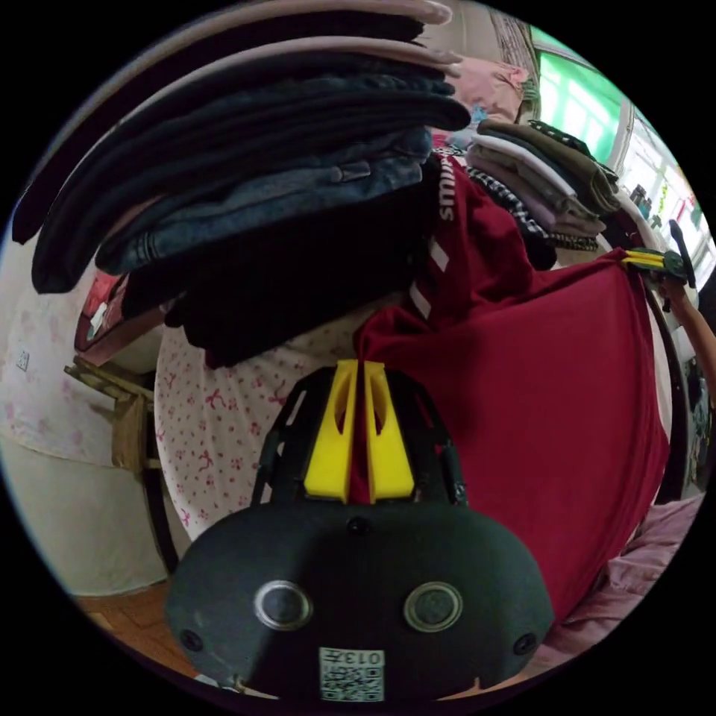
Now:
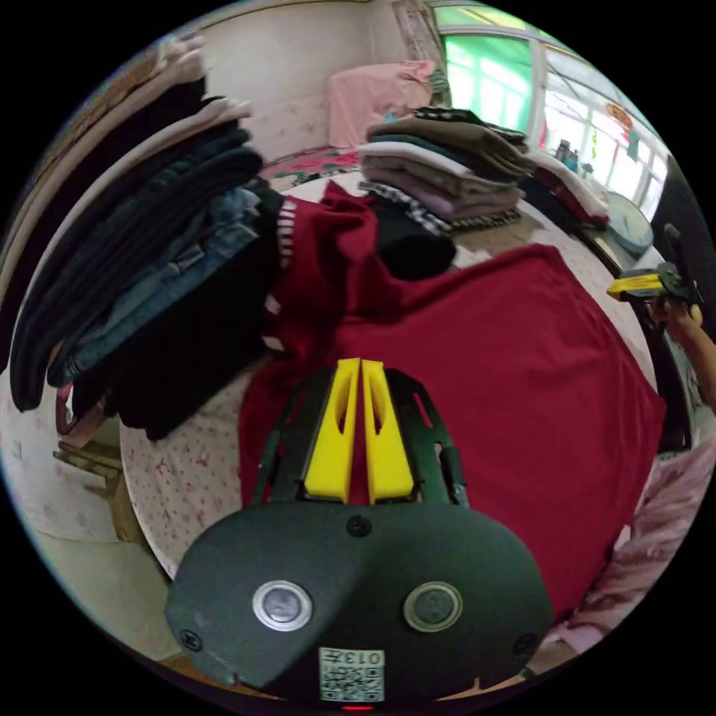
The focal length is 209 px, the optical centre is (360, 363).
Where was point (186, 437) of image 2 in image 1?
[259, 370]
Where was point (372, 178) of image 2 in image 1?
[476, 166]
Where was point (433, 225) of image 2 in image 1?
[535, 230]
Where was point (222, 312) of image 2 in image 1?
[365, 240]
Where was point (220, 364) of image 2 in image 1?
[333, 296]
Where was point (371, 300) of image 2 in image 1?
[493, 279]
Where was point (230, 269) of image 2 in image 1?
[392, 201]
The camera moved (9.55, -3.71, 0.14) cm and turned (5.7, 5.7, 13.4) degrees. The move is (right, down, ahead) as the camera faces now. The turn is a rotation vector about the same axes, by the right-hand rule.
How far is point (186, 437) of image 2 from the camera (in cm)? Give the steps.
In image 1: (259, 370)
Lens distortion: too large to triangulate
Depth by eye: about 20.1 cm
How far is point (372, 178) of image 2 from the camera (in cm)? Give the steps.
In image 1: (476, 166)
Lens distortion: too large to triangulate
Depth by eye: about 34.7 cm
